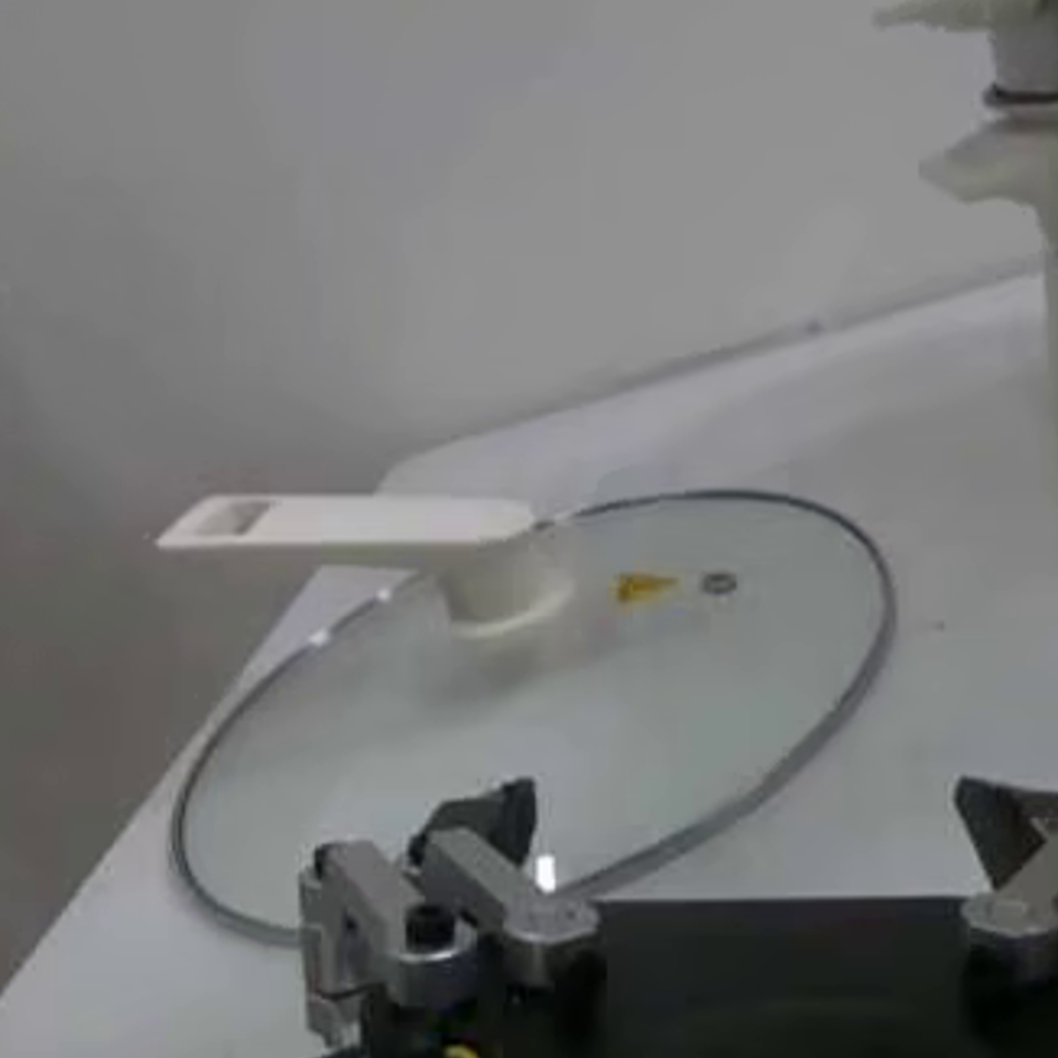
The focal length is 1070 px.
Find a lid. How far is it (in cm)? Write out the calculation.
Pixel: (660, 702)
Edge pixels: (181, 866), (889, 583)
Span in the image = √((889 - 181)² + (866 - 583)²) = 762 px
Physical span ≈ 27.5 cm
Depth = focal length × physical span / span in the image = 1070 × 27.5 / 762 = 38.6 cm
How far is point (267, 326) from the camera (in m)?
0.774
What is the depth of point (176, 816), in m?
0.407
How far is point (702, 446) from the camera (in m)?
0.620
